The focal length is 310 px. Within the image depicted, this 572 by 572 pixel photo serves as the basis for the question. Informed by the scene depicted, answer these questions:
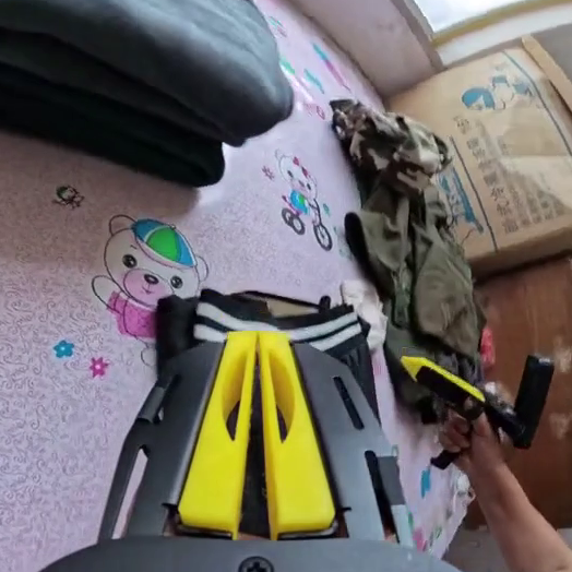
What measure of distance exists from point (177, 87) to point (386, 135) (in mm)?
641

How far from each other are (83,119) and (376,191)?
26.71 inches

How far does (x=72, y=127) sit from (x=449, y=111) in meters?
1.63

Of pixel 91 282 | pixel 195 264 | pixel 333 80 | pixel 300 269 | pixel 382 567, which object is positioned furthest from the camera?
pixel 333 80

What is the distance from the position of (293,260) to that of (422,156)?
1.733 ft

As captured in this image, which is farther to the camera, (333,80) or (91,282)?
(333,80)

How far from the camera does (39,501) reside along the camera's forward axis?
0.463 feet

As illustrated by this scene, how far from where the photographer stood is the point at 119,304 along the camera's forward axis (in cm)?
24.9

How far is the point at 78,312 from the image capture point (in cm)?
21.7

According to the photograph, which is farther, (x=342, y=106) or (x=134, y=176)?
(x=342, y=106)

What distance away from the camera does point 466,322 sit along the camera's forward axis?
0.76 m

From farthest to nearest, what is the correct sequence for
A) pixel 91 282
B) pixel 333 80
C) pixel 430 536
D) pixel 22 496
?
1. pixel 333 80
2. pixel 430 536
3. pixel 91 282
4. pixel 22 496

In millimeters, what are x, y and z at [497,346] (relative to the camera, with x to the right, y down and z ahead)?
(878, 210, 1094)

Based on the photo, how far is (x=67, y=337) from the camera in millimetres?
204

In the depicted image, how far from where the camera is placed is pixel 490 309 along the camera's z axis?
45.27 inches

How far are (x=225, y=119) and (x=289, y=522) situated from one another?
0.964 feet

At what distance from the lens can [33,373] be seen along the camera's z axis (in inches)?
6.91

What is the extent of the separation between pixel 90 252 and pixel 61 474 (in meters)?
0.19

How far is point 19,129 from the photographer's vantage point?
21.2 centimetres

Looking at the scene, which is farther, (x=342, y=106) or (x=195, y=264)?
(x=342, y=106)

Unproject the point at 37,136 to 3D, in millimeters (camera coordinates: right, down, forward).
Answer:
(-238, -162, 227)

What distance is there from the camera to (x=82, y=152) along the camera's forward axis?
10.29 inches

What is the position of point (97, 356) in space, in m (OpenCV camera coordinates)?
(-0.156, 0.054, 0.219)
